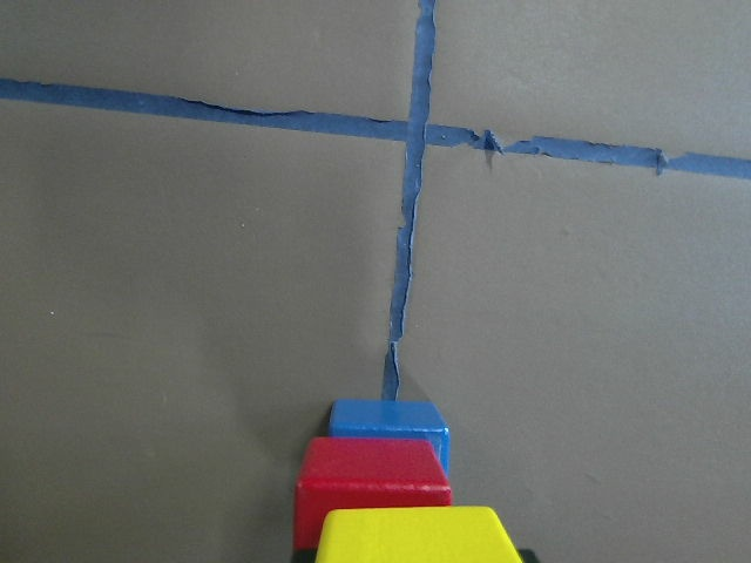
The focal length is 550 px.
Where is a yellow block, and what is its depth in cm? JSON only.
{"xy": [426, 534], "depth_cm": 14.3}
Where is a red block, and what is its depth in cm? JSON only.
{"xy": [347, 472], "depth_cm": 18.2}
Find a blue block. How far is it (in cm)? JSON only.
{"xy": [356, 416], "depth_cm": 23.5}
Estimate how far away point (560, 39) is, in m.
0.271
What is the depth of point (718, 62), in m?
0.275
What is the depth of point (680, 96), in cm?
27.4
